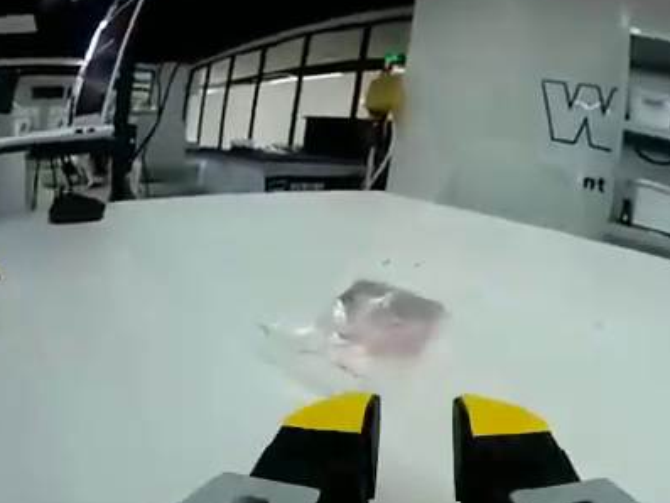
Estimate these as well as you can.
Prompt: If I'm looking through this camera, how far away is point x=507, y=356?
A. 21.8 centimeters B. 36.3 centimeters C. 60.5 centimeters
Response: A. 21.8 centimeters

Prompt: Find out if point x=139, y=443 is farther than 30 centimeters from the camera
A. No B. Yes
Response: A. No

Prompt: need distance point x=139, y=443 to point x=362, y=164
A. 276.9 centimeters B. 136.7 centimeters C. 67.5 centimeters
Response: A. 276.9 centimeters

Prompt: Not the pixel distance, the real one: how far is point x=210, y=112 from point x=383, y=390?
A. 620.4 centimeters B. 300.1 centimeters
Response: A. 620.4 centimeters

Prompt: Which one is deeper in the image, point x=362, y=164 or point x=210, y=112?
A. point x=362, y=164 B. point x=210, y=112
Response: B. point x=210, y=112

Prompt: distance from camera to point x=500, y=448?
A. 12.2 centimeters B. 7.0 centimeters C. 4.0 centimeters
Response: B. 7.0 centimeters

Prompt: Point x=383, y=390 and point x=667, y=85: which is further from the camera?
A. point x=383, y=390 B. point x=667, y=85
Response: B. point x=667, y=85

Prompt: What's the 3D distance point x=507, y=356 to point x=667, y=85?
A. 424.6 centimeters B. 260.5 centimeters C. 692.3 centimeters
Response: B. 260.5 centimeters

